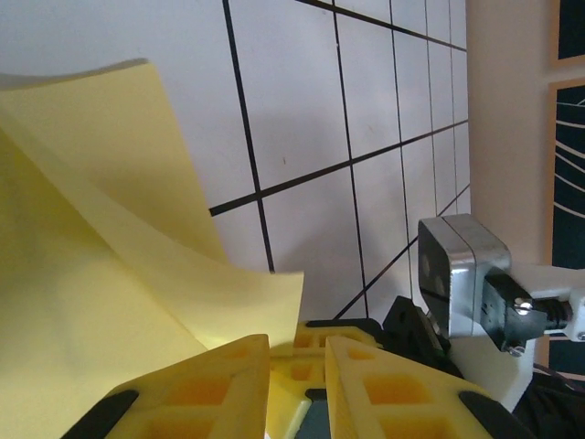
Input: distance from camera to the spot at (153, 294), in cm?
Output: I'd estimate 13.7 cm.
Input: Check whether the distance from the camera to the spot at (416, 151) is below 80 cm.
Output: yes
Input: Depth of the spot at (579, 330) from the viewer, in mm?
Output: About 123 mm from the camera.
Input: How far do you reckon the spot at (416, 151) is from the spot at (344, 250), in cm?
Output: 17.2 cm or so.
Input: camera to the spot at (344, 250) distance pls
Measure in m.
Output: It's about 0.255 m away.
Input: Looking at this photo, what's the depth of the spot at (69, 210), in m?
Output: I'd say 0.113 m.
